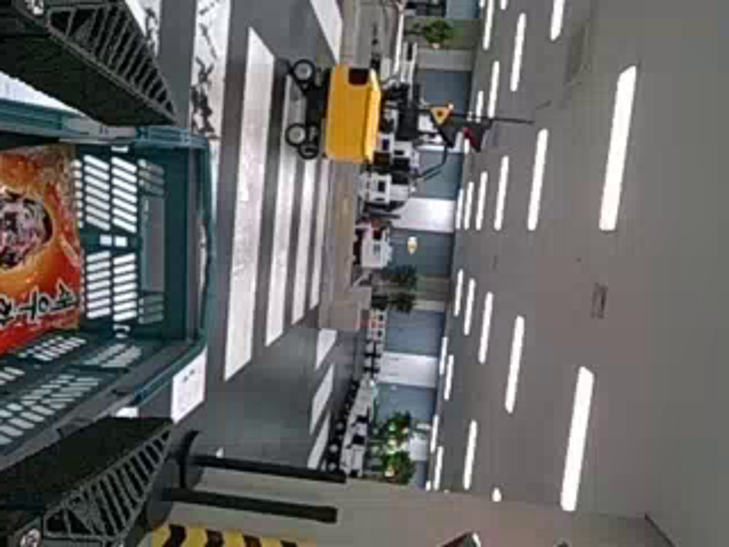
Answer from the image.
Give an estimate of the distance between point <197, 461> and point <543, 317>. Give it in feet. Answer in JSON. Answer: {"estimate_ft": 13.2}
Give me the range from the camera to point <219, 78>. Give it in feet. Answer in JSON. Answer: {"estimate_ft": 8.7}
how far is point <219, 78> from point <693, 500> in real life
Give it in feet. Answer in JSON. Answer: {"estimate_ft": 10.9}
